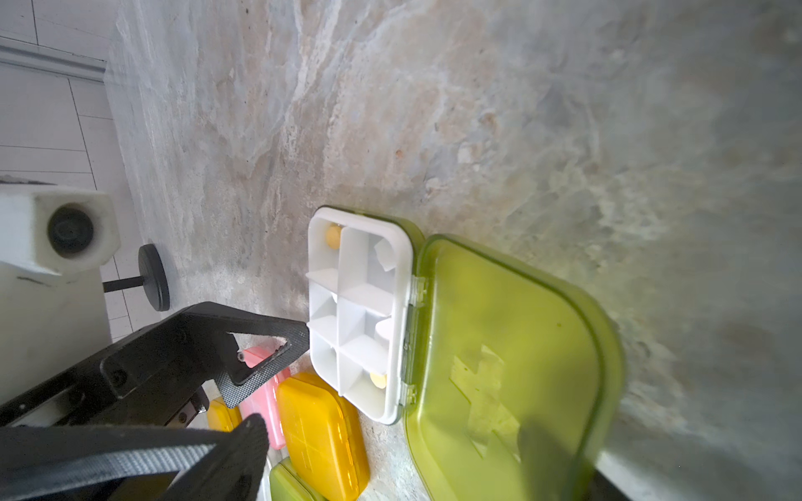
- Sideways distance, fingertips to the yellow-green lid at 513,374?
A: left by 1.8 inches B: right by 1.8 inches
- B
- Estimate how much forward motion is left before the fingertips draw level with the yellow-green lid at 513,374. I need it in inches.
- 0.6 inches
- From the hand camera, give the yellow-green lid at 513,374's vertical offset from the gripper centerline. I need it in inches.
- up by 0.2 inches
